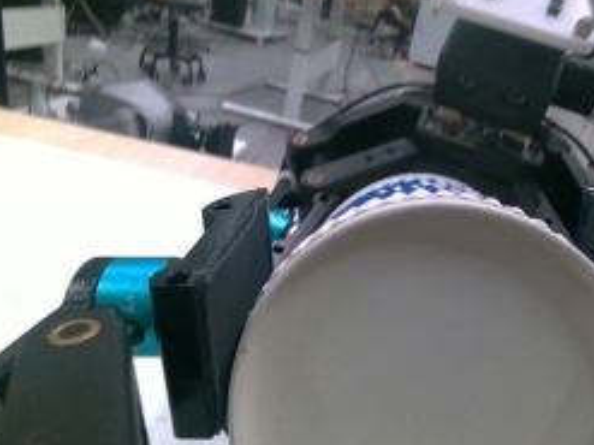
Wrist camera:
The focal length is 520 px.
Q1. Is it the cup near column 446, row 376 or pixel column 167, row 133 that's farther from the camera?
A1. It's pixel column 167, row 133.

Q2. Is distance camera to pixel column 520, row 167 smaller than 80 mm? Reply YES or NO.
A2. NO

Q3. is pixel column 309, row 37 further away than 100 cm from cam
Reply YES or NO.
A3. YES

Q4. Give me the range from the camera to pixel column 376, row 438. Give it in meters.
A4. 0.081 m from the camera.

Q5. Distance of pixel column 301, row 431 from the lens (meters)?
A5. Roughly 0.082 m from the viewpoint.

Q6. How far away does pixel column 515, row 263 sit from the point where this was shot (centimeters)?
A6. Approximately 7.5 cm.

